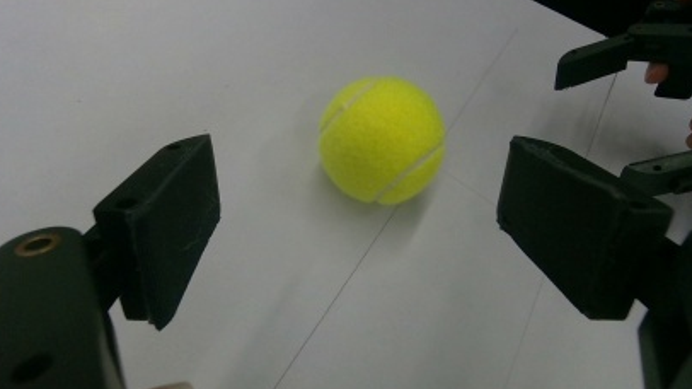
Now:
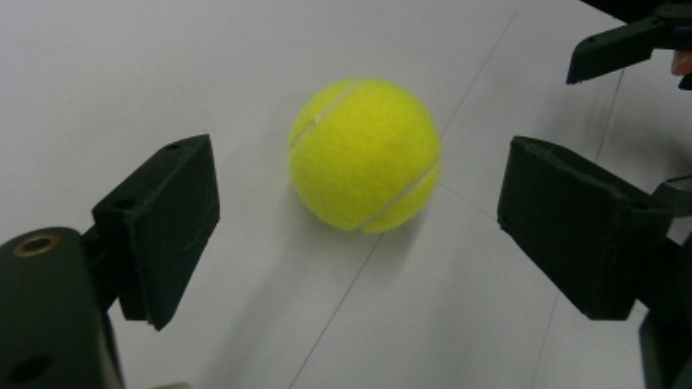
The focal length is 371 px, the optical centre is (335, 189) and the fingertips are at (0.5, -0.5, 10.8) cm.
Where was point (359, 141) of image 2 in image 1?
[379, 122]
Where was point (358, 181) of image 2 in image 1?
[377, 154]
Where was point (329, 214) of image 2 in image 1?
[352, 184]
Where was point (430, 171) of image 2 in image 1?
[436, 150]
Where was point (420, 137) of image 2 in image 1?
[427, 121]
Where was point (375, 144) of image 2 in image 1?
[392, 124]
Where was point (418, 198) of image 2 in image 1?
[426, 172]
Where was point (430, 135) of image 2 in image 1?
[436, 121]
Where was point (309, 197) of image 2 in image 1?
[336, 170]
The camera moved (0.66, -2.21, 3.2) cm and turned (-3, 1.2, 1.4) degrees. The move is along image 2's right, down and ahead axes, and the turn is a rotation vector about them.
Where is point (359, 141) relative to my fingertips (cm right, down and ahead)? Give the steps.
In image 1: (379, 122)
Lens distortion: small
Without the rotation = (379, 122) rotated by (3, -1.2, -1.4) degrees = (370, 101)
Shift in y = 101 − 141 = -40 px
Pixels from centre = 101 − 189 = -88 px
Depth = (focal length × move down − pixels from centre × move ahead) / shift = (371 × (-2.21) − (-88) × 3.2) / (-40) = (-819.91 − (-281.6)) / (-40) = -538.31 / (-40) = 13.5 cm
Right of the camera = (x − centre x) × depth / focal length = (359 − 335) × 13.5 / 371 = 0.9 cm
Down from the camera = (y − centre y) × depth / focal length = (141 − 189) × 13.5 / 371 = -1.7 cm
Offset = (right, down, depth) − fingertips = (0.9, -1.7, 13.5) − (0.5, -0.5, 10.8) = (0.4, -1.2, 2.7) cm
Between the fingers? no
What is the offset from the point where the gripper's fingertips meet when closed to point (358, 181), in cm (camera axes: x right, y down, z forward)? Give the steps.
In image 1: (377, 154)
Lens distortion: small
Without the rotation = (377, 154) rotated by (3, -1.2, -1.4) degrees = (368, 133)
Shift in y = 133 − 181 = -48 px
Pixels from centre = 133 − 189 = -56 px
Depth = (focal length × move down − pixels from centre × move ahead) / shift = (371 × (-2.21) − (-56) × 3.2) / (-48) = (-819.91 − (-179.2)) / (-48) = -640.71 / (-48) = 13.3 cm
Right of the camera = (x − centre x) × depth / focal length = (358 − 335) × 13.3 / 371 = 0.8 cm
Down from the camera = (y − centre y) × depth / focal length = (181 − 189) × 13.3 / 371 = -0.3 cm
Offset = (right, down, depth) − fingertips = (0.8, -0.3, 13.3) − (0.5, -0.5, 10.8) = (0.3, 0.2, 2.5) cm
Between the fingers? no
